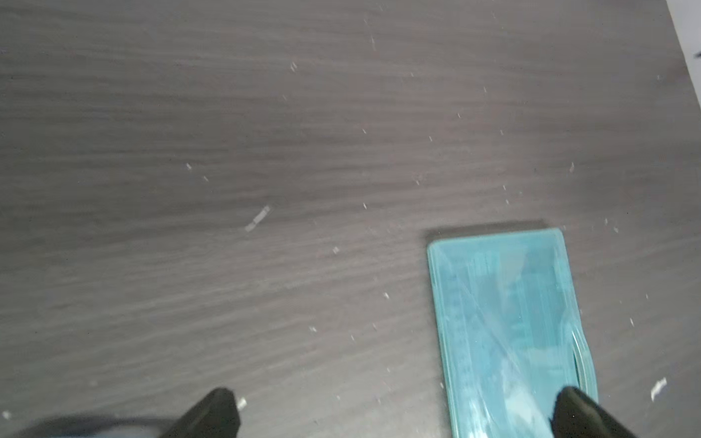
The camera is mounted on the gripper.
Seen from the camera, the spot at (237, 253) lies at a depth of 24.2 cm.
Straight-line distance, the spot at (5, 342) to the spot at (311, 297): 16.4 cm.
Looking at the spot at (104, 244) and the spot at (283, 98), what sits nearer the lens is the spot at (104, 244).
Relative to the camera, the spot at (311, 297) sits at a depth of 25.0 cm.
